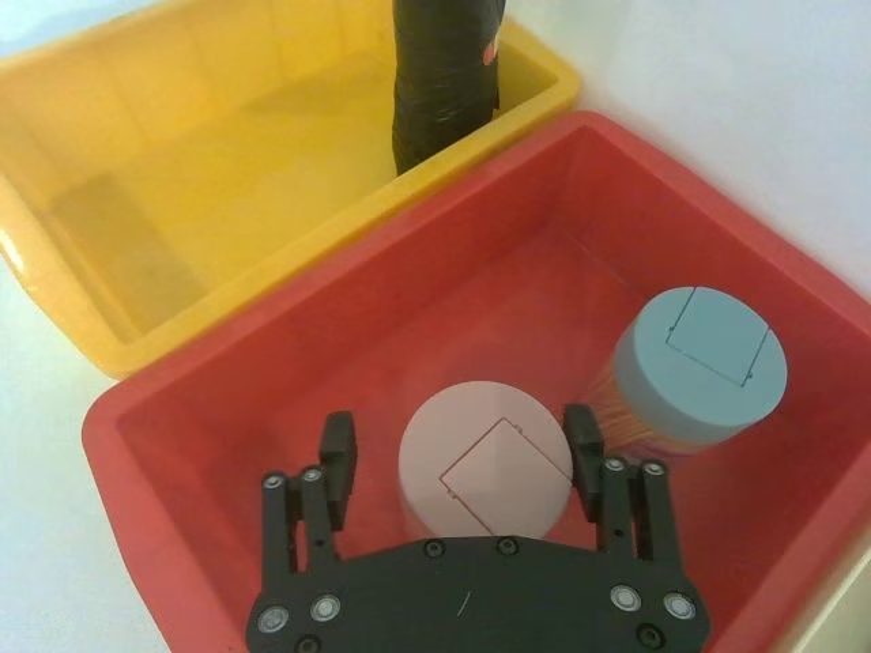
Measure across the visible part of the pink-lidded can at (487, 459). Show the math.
Physical size ~ 5.0 cm
Endpoints: (399, 458), (570, 460)
Size in the image = sqrt((570 - 399)**2 + (460 - 458)**2) = 171 px
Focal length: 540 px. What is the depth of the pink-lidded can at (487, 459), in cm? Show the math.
Distance = focal length * physical size / size in the image = 540 * 5.0 / 171 = 15.8 cm
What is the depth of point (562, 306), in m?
0.269
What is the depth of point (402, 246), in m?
0.211
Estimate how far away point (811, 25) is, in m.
0.176
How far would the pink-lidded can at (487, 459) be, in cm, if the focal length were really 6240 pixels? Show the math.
Distance = focal length * physical size / size in the image = 6240 * 5.0 / 171 = 182.5 cm
